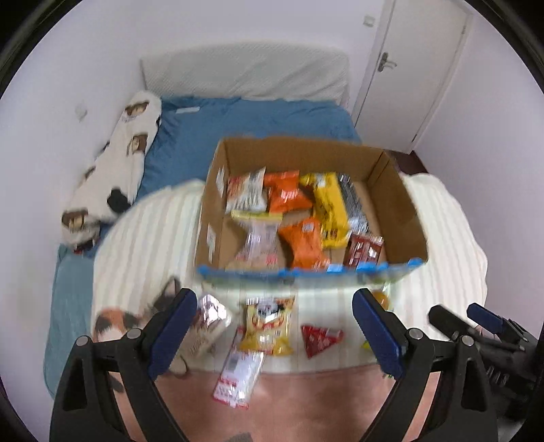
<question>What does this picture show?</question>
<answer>An open cardboard box holding colourful packets sits on a pale surface, with more packets lying in front of it and black gripper fingers at the bottom edge.</answer>
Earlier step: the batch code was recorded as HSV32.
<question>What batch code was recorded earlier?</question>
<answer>The batch code recorded earlier was HSV32.</answer>
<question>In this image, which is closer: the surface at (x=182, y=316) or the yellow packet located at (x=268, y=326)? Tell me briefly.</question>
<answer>The surface at (x=182, y=316) is the nearer one.</answer>
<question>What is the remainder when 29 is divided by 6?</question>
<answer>Five</answer>
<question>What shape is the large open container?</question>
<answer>Rectangular</answer>
